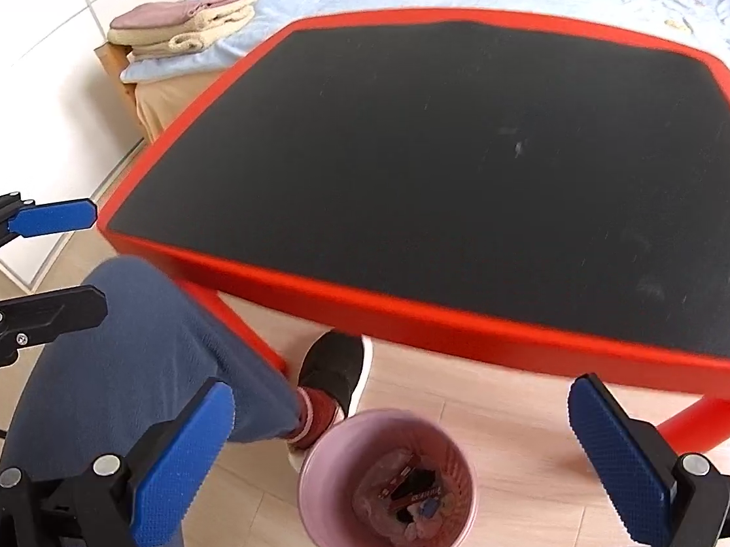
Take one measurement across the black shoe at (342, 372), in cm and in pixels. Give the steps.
Actual size ≈ 11.7 cm
Endpoints: (304, 359), (366, 381)
Size in pixels = √((366 − 304)² + (381 − 359)²) = 66 px
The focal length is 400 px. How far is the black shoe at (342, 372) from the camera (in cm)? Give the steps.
Depth = focal length × actual size / size in pixels = 400 × 11.7 / 66 = 70.9 cm
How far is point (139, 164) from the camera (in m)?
0.403
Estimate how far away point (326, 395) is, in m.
0.612
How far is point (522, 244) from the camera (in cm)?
25.1
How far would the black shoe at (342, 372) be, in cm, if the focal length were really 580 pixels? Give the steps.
Depth = focal length × actual size / size in pixels = 580 × 11.7 / 66 = 102.8 cm
